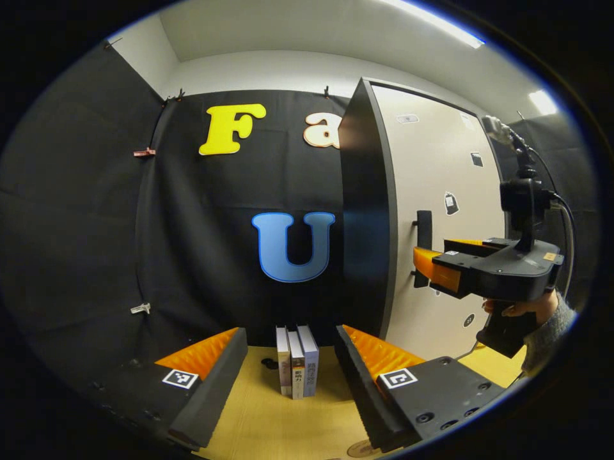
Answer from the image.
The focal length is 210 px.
depth of the surface at (130,236)
Report lengths in meters. about 0.564 m
Tell me the distance from the viewpoint to the surface at (286,181). Report lengths in meters. about 0.808 m
Is it the surface at (181,368) or the surface at (352,165) that's farther from the camera? the surface at (352,165)
Looking at this photo, what's the depth of the surface at (194,246) in meters? about 0.714 m
